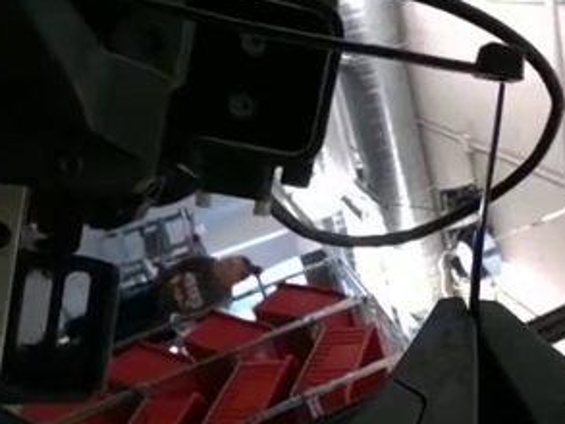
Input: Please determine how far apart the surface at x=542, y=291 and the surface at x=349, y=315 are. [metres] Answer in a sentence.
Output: A straight line from the surface at x=542, y=291 to the surface at x=349, y=315 would be 1.72 m long.
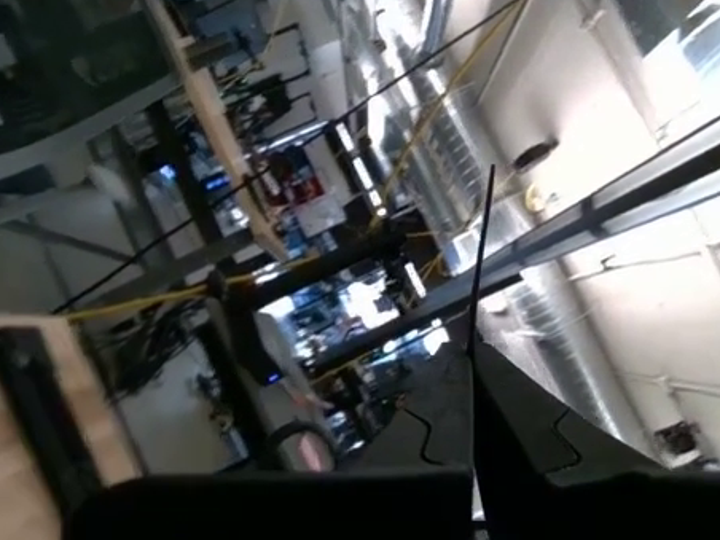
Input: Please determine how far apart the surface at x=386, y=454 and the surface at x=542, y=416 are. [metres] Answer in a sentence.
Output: A straight line from the surface at x=386, y=454 to the surface at x=542, y=416 would be 0.02 m long.
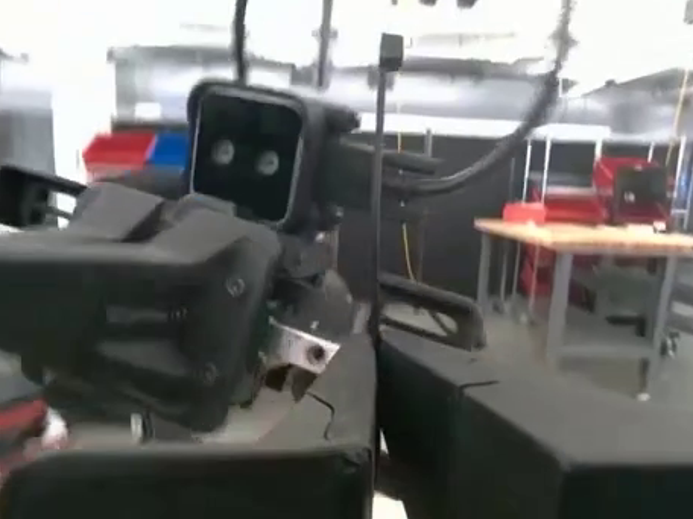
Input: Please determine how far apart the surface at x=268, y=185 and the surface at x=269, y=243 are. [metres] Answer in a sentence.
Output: A straight line from the surface at x=268, y=185 to the surface at x=269, y=243 would be 0.04 m long.
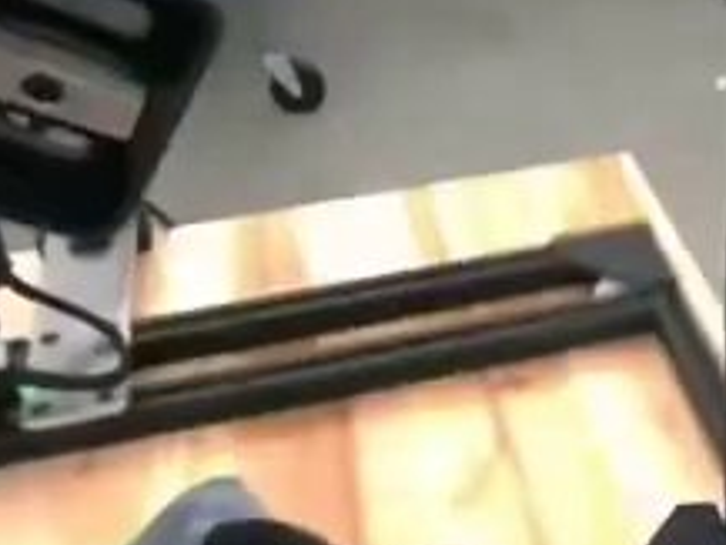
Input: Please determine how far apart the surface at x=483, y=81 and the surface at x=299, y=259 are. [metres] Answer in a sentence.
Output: A straight line from the surface at x=483, y=81 to the surface at x=299, y=259 would be 1.92 m long.
